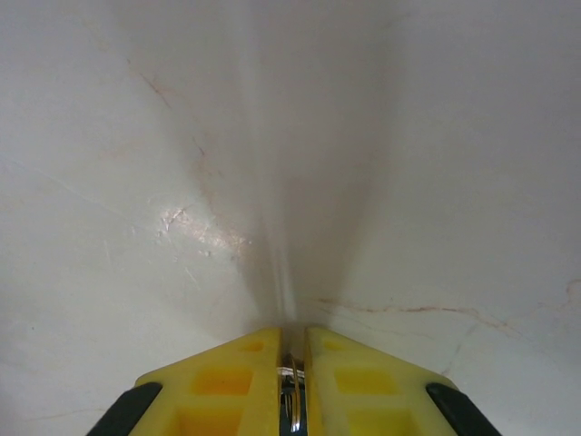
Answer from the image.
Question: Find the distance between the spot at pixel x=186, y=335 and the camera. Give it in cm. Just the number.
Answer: 10.2

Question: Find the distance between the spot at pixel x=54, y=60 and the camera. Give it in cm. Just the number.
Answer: 8.2

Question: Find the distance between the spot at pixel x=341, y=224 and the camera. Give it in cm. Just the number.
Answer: 8.2

